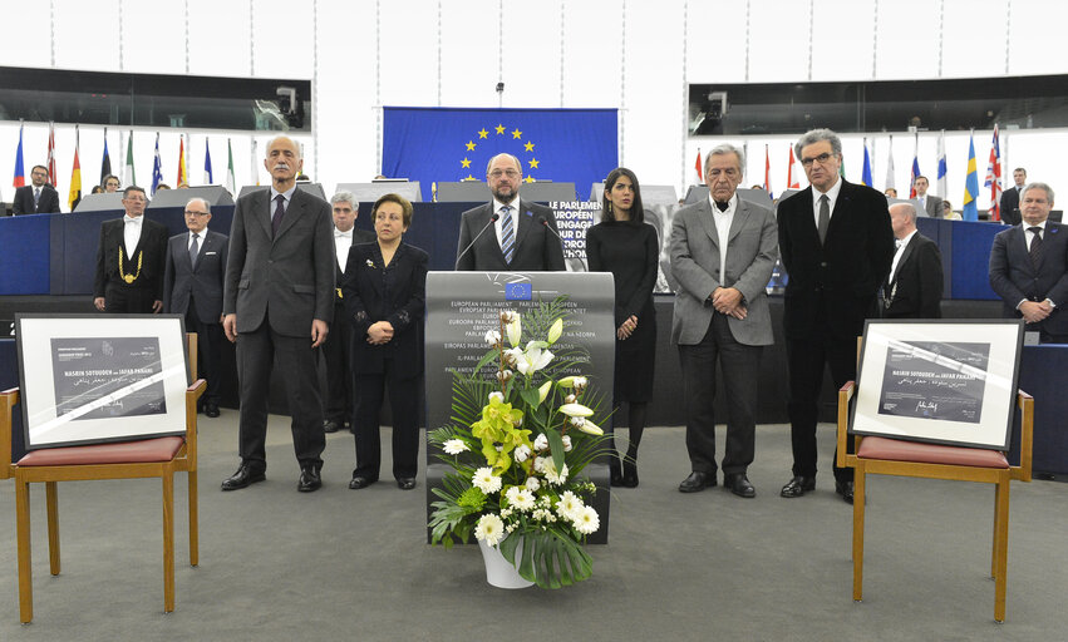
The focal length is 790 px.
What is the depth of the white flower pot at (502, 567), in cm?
252.5
